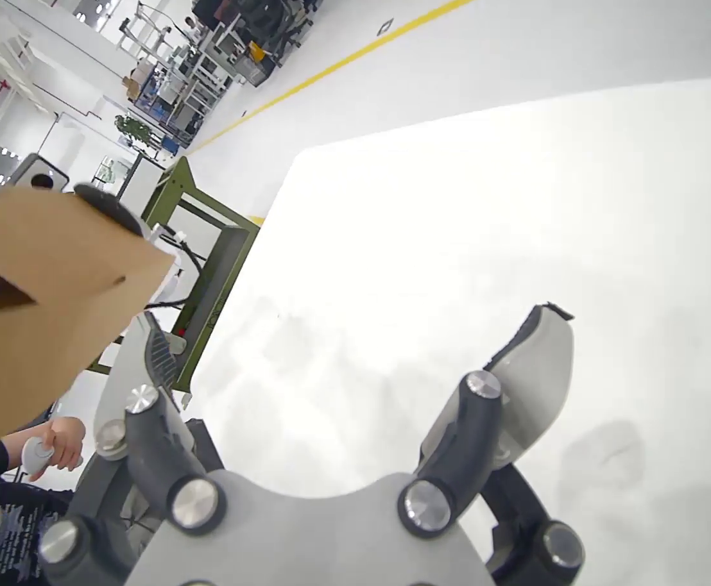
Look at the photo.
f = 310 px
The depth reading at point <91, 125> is 450.4 cm.
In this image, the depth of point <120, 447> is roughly 7.0 cm.
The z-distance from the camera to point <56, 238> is 14.7 cm.
